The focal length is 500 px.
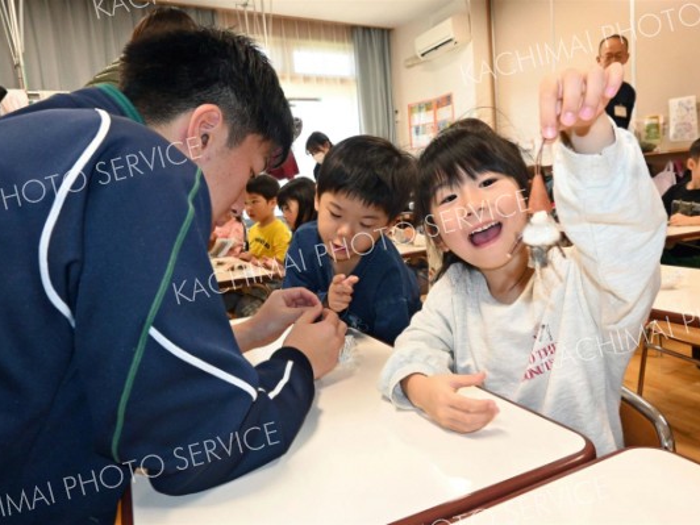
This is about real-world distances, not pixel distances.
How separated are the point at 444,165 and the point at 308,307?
17.8 inches

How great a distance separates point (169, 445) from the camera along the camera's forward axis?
1.82 feet

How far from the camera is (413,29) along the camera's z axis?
6.60 m

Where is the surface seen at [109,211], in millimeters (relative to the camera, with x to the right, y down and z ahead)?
(-250, -54, 523)

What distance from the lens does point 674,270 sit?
5.80 feet

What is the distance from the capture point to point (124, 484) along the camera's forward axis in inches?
26.4

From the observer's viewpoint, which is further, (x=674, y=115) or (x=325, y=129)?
(x=325, y=129)

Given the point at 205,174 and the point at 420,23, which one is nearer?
the point at 205,174

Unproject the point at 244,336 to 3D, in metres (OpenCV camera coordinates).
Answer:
(-0.25, 0.17, 1.17)

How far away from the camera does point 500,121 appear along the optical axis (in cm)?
508

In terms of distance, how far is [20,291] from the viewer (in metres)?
0.51

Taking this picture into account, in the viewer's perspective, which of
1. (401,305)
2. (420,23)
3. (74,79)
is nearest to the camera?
(401,305)

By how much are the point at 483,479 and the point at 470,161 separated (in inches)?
27.0

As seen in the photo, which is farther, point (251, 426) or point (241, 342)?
point (241, 342)

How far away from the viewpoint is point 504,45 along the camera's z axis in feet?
18.9

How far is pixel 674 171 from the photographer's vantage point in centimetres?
418

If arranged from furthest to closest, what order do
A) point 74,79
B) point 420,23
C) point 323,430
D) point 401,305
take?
point 420,23
point 74,79
point 401,305
point 323,430

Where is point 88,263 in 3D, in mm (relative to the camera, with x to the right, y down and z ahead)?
(-265, 1, 508)

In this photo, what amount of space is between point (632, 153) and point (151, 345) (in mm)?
685

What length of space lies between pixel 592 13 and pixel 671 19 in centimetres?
77

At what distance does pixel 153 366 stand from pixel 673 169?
4806 mm

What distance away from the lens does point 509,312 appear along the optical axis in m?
1.02

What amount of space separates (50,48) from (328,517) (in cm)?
609
